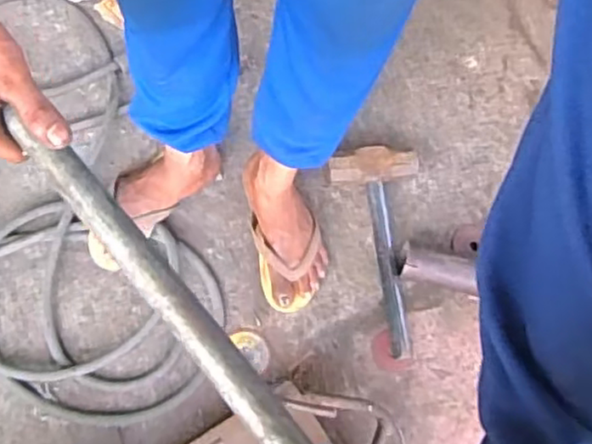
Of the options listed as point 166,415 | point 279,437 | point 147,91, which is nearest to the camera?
point 279,437

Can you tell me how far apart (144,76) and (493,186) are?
0.589m

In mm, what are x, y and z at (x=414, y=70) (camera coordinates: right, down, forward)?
(192, -255, 1145)

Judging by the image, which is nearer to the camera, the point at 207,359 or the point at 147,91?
the point at 207,359

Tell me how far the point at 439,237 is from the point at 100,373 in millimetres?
539

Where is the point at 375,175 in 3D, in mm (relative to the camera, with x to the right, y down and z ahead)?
(116, -71, 1030)

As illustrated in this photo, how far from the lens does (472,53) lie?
3.834 feet

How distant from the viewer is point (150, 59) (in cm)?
71.9

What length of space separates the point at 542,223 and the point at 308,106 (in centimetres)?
49.2

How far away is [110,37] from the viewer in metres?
1.087

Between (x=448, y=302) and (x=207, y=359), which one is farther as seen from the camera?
(x=448, y=302)

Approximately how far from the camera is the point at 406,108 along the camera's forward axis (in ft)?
3.698

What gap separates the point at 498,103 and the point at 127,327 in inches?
27.44

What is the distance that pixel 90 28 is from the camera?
108.6cm

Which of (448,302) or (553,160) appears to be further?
(448,302)

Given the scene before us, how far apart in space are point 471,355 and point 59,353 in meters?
0.576

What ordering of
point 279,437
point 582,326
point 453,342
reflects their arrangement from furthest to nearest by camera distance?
point 453,342 > point 279,437 > point 582,326

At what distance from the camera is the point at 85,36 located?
3.547 feet

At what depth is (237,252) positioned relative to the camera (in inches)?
39.73

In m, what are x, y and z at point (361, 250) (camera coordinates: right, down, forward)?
(0.095, 0.043, 1.032)

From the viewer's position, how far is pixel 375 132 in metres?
1.110

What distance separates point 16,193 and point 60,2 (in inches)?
13.84

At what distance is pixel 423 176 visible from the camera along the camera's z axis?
108.8 centimetres
